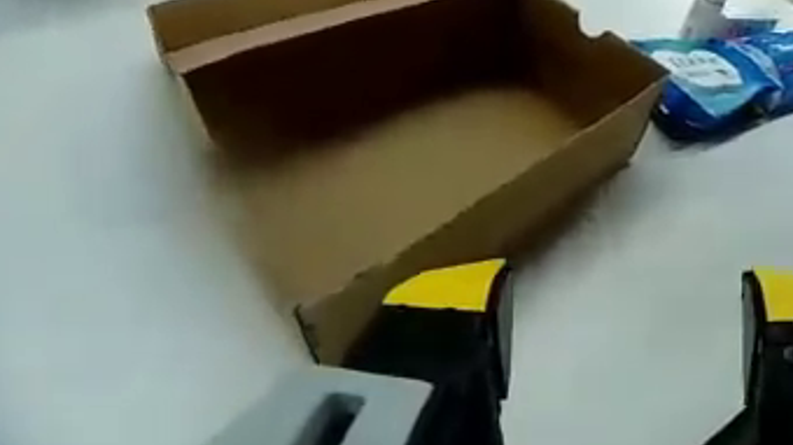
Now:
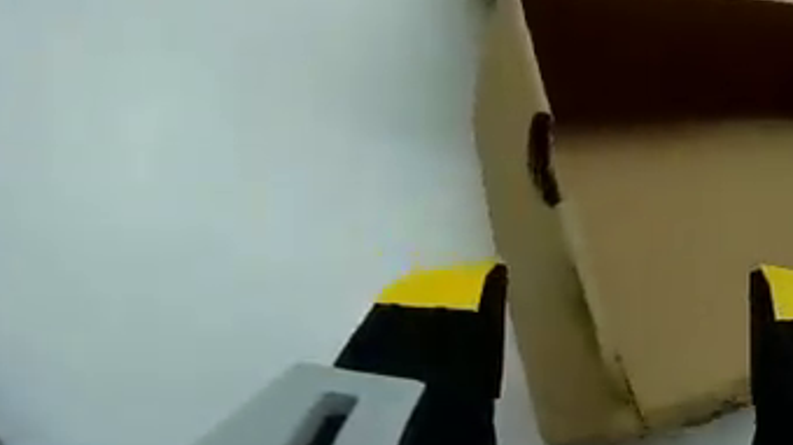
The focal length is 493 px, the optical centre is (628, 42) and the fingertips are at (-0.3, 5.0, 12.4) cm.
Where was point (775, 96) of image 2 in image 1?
[422, 83]
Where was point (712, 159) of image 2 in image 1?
[382, 148]
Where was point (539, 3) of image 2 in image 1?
[203, 85]
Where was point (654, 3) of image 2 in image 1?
[293, 50]
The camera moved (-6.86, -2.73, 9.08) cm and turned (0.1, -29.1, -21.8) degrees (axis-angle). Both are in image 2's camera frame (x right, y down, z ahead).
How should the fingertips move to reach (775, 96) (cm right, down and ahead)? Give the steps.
Match in image 1: (422, 83)
Lens distortion: too large to triangulate
Depth by eye ≈ 30.3 cm
Right of the camera ≈ 9.4 cm
Down from the camera ≈ 3.5 cm
From the fingertips = (right, down, depth) - fingertips = (9.4, 3.5, 30.3) - (-0.3, 5.0, 12.4) = (9.7, -1.5, 17.9) cm
Between the fingers? no
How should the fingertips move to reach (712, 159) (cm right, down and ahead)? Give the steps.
Match in image 1: (382, 148)
Lens distortion: too large to triangulate
Depth by eye ≈ 26.2 cm
Right of the camera ≈ 4.6 cm
Down from the camera ≈ 6.4 cm
From the fingertips = (right, down, depth) - fingertips = (4.6, 6.4, 26.2) - (-0.3, 5.0, 12.4) = (4.9, 1.4, 13.8) cm
Between the fingers? no
